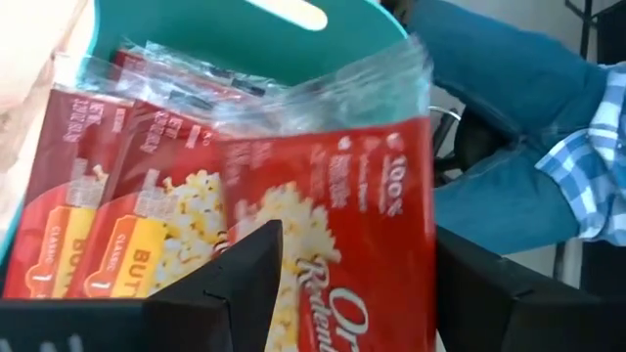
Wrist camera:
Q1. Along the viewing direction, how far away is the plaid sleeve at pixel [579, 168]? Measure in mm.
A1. ~421 millimeters

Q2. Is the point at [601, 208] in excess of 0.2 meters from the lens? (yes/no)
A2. Yes

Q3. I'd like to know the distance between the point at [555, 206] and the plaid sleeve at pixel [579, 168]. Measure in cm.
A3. ~6.0 centimeters

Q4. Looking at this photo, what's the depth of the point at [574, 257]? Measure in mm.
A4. ~944 millimeters

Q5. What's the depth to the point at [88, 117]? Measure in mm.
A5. ~148 millimeters

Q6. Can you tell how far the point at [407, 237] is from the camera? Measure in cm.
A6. ~8.3 centimeters

